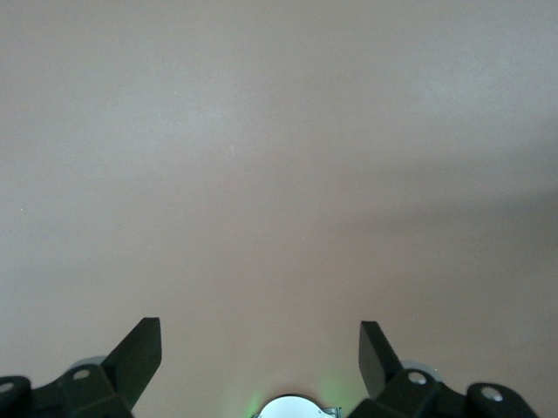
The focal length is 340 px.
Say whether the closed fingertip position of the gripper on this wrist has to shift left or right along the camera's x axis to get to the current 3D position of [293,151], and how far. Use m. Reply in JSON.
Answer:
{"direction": "right", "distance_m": 0.031}

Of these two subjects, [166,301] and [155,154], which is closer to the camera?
[155,154]

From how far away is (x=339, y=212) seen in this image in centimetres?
61.7

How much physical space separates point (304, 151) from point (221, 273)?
0.920ft

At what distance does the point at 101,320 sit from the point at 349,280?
0.505 m

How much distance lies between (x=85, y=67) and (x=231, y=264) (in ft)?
1.427

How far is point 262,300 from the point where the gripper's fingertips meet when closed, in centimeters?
50.7

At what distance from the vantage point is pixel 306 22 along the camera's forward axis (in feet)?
1.822

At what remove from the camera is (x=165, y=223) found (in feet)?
2.087

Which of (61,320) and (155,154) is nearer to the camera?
(155,154)

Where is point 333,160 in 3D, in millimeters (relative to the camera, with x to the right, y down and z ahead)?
(92, -92, 599)

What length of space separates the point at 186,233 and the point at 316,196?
254 millimetres

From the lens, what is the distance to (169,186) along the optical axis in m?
0.622

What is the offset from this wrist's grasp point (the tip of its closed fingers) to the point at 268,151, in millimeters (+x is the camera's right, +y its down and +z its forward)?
(-12, -170, 437)

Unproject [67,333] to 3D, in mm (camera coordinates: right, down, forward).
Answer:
(-444, 250, 693)

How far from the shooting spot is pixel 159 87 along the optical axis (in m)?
0.587

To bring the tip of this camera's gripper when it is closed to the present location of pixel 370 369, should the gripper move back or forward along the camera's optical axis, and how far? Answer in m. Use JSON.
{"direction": "back", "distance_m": 0.034}

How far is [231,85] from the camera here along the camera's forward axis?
581 mm

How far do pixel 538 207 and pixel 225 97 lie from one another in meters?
0.589

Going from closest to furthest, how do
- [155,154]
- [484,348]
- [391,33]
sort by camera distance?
1. [391,33]
2. [155,154]
3. [484,348]

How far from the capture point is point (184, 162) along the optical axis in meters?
0.612

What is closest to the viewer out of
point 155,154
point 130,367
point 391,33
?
point 130,367

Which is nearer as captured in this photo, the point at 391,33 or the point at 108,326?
the point at 391,33

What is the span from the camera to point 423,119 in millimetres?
578

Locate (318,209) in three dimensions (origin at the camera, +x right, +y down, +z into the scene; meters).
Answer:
(0.067, -0.006, 0.617)

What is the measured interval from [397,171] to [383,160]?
0.032 metres

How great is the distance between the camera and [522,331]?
0.647 metres
